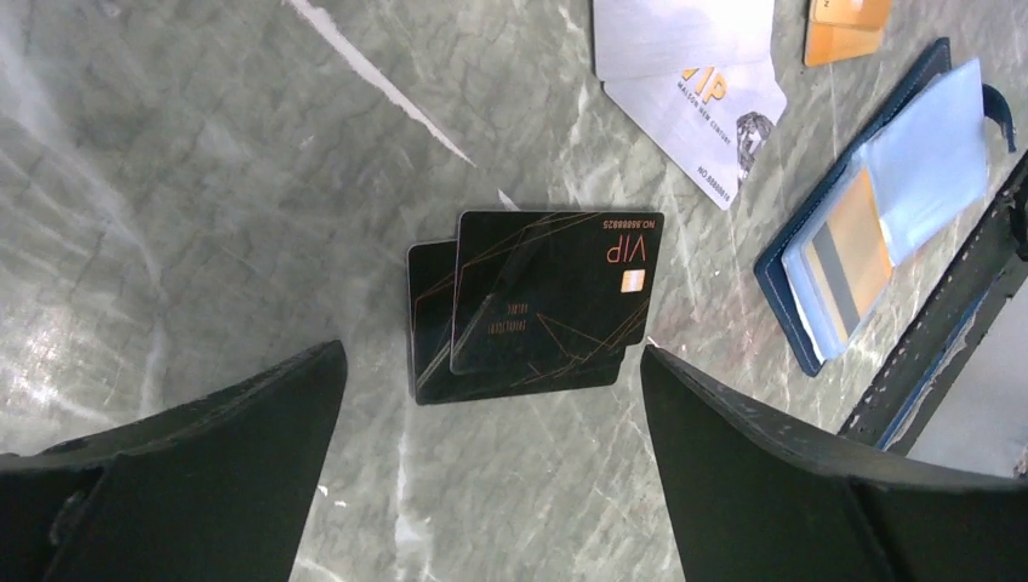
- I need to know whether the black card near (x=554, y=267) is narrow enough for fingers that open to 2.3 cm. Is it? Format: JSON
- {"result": false}
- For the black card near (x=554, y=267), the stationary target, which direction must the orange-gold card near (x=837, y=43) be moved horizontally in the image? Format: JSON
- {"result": "left"}
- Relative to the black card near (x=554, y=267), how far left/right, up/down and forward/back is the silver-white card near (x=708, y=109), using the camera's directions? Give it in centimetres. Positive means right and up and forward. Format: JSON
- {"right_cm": 6.0, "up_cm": 6.0, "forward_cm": 1.7}
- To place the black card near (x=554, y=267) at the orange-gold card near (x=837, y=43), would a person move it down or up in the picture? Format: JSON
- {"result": "up"}
